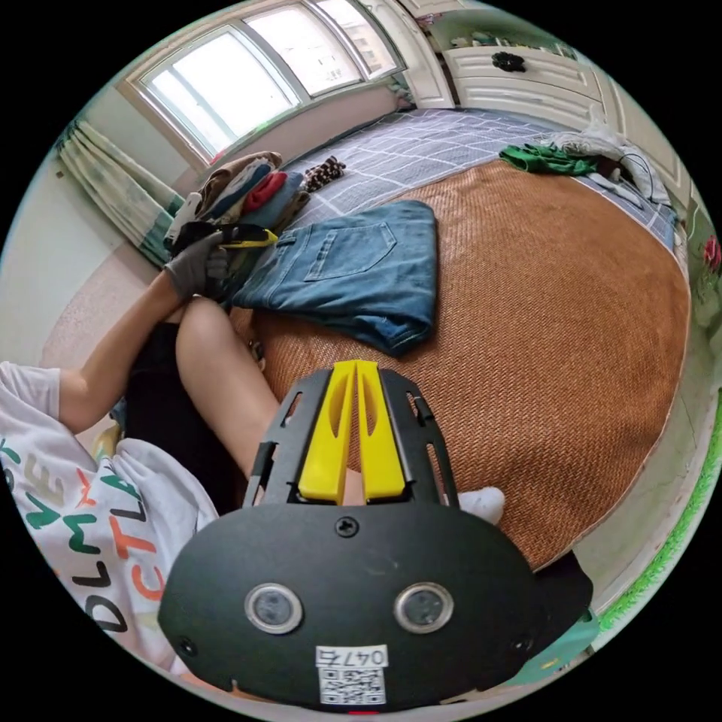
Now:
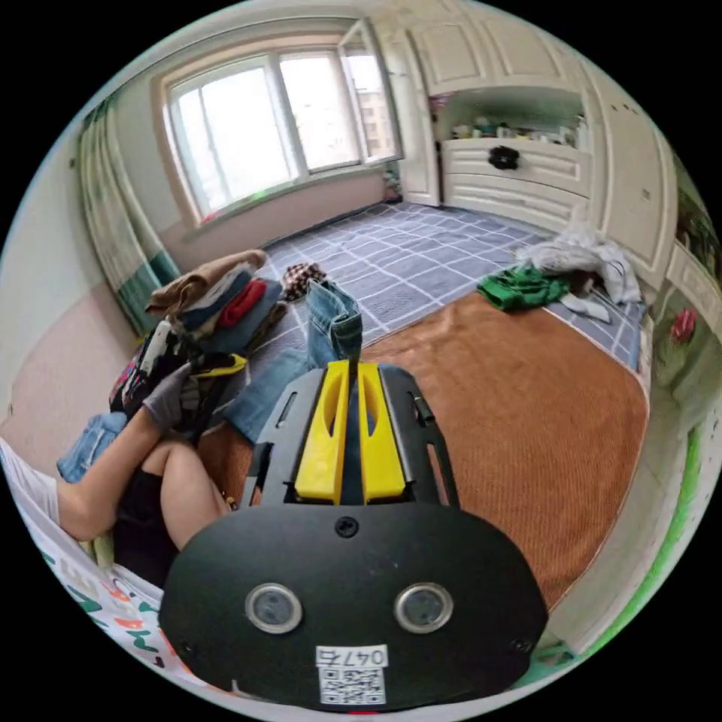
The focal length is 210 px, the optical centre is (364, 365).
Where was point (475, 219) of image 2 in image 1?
[495, 117]
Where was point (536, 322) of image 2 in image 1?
[564, 184]
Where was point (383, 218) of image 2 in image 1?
[398, 124]
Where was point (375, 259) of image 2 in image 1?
[394, 149]
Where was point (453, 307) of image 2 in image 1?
[476, 168]
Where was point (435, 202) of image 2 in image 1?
[451, 105]
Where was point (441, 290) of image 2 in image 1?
[464, 160]
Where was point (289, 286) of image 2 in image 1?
[309, 179]
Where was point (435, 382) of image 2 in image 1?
[464, 213]
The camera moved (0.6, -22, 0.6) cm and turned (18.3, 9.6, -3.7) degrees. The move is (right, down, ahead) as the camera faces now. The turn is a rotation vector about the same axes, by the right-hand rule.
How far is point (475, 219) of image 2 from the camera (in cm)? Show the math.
In image 1: (495, 117)
Lens distortion: too large to triangulate
Depth by eye ~ 113.0 cm
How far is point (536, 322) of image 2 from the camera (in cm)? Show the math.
In image 1: (564, 184)
Lens distortion: too large to triangulate
Depth by eye ~ 50.9 cm
